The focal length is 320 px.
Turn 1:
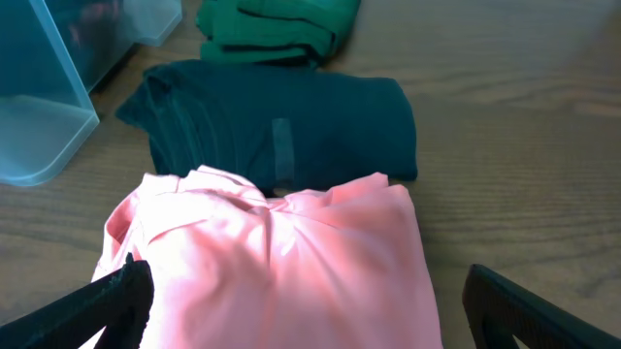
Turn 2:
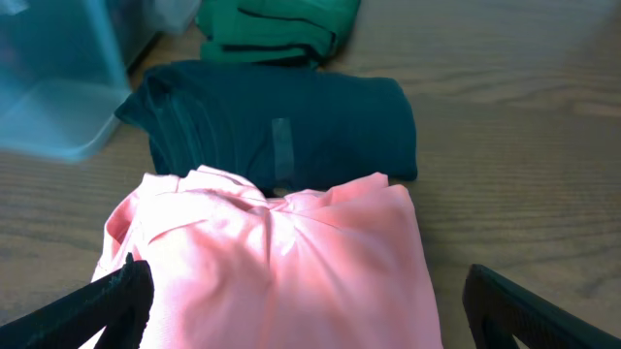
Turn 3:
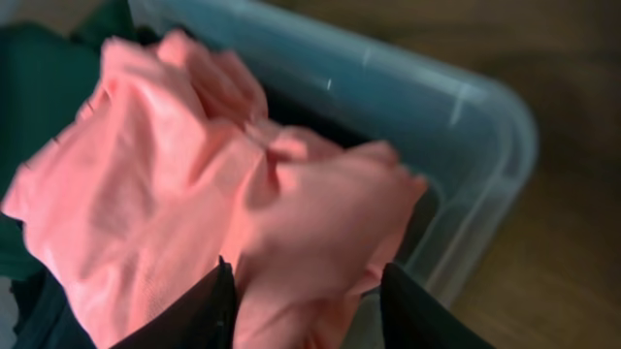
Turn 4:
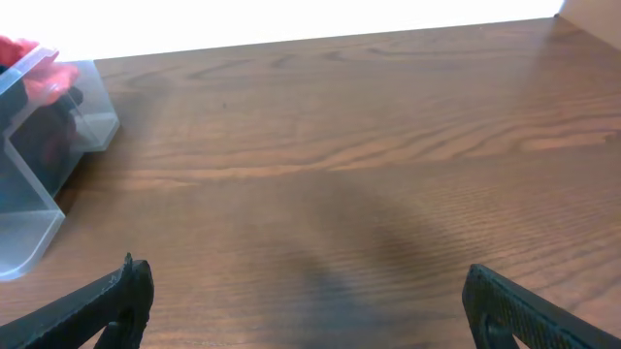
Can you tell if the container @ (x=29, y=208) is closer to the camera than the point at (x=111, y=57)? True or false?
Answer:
true
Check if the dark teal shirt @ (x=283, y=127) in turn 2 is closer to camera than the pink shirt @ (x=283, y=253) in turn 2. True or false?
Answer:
false
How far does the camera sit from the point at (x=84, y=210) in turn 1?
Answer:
Close to 20.7 cm.
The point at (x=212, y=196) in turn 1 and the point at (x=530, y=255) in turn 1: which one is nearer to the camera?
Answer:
The point at (x=212, y=196) in turn 1 is nearer.
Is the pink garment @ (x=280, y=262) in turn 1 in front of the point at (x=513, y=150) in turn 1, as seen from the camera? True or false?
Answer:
true
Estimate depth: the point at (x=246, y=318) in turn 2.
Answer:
Roughly 14.9 cm.
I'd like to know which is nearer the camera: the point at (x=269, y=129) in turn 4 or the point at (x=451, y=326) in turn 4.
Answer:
Looks like the point at (x=451, y=326) in turn 4.
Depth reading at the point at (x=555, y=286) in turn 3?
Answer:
Maybe 20.0 cm.
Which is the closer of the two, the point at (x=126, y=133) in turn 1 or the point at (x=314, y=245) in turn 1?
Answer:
The nearer one is the point at (x=314, y=245) in turn 1.
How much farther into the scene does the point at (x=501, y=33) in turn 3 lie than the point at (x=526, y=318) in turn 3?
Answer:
4.4 cm.
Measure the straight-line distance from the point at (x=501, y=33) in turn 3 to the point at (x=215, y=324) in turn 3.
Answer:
That's roughly 28.4 cm.
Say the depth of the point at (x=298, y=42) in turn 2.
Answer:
About 28.0 cm.
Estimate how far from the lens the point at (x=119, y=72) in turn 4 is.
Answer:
It's 54.3 cm away.
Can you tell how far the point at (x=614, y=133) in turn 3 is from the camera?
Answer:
Around 20.7 cm.
